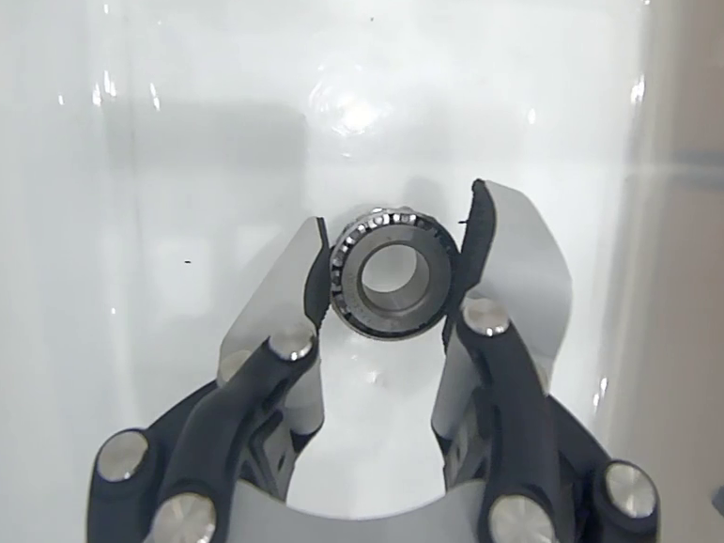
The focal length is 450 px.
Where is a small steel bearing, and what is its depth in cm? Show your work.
Location: (410, 305)
Edge pixels: (377, 338), (404, 207)
Size in the image = sqrt((404 - 377)**2 + (338 - 207)**2) = 134 px
Actual size ~ 3.8 cm
Depth = focal length * actual size / size in the image = 450 * 3.8 / 134 = 12.8 cm
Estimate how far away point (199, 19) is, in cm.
12.5
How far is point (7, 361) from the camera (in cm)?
13.3
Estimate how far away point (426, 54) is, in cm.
13.6
